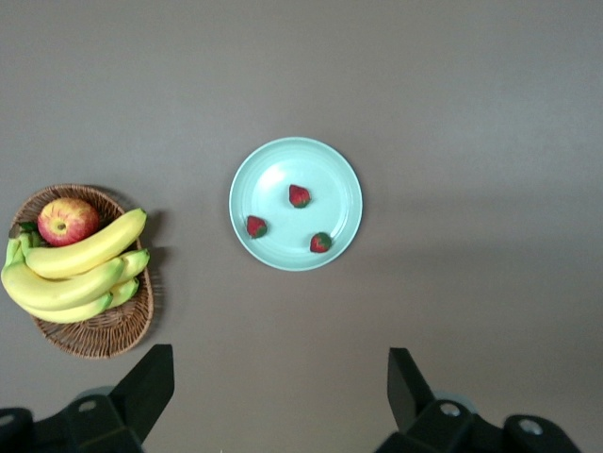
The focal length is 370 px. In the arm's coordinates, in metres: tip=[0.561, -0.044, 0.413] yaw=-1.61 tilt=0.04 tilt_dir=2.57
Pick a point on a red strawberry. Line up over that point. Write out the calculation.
Red strawberry: pixel (300, 198)
Going straight down, the gripper lands at: (303, 238)
Error right in the picture ~ -0.002 m
Error up in the picture ~ 0.063 m
Picture right, in the arm's axes = (cos(yaw), sin(yaw)) = (cos(-1.61), sin(-1.61)) = (-0.039, -0.999)
Picture up, in the arm's axes = (-sin(yaw), cos(yaw)) = (0.999, -0.039)
Move = error right * picture right + error up * picture up = -0.002 * (-0.039, -0.999) + 0.063 * (0.999, -0.039) = (0.063, 0.000) m
Target = tip + move = (0.561, -0.044) + (0.063, 0.000) = (0.624, -0.044) m
Distance to move = sqrt(0.063**2 + 0.000**2) = 0.063 m
Lined up before moving (within 0.02 m)? 0.063 >= 0.02, so no
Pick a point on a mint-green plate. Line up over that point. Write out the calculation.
Mint-green plate: pixel (298, 160)
Going straight down, the gripper lands at: (303, 238)
Error right in the picture ~ -0.006 m
Error up in the picture ~ 0.120 m
Picture right, in the arm's axes = (cos(yaw), sin(yaw)) = (cos(-1.61), sin(-1.61)) = (-0.039, -0.999)
Picture up, in the arm's axes = (-sin(yaw), cos(yaw)) = (0.999, -0.039)
Move = error right * picture right + error up * picture up = -0.006 * (-0.039, -0.999) + 0.120 * (0.999, -0.039) = (0.120, 0.001) m
Target = tip + move = (0.561, -0.044) + (0.120, 0.001) = (0.681, -0.043) m
Distance to move = sqrt(0.120**2 + 0.001**2) = 0.120 m
Lined up before moving (within 0.02 m)? 0.120 >= 0.02, so no
